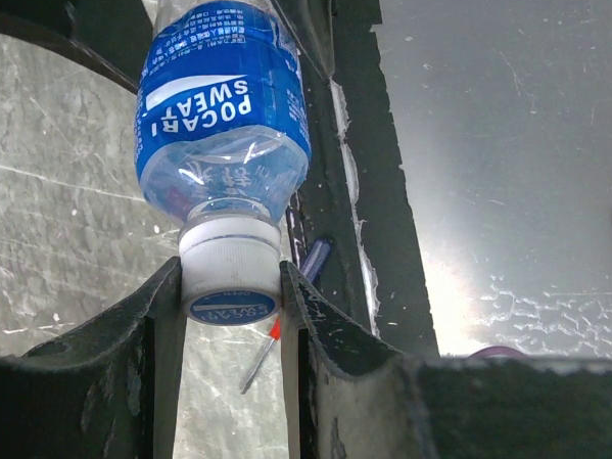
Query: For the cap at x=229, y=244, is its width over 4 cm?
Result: no
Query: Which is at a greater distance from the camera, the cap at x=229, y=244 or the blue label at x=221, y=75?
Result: blue label
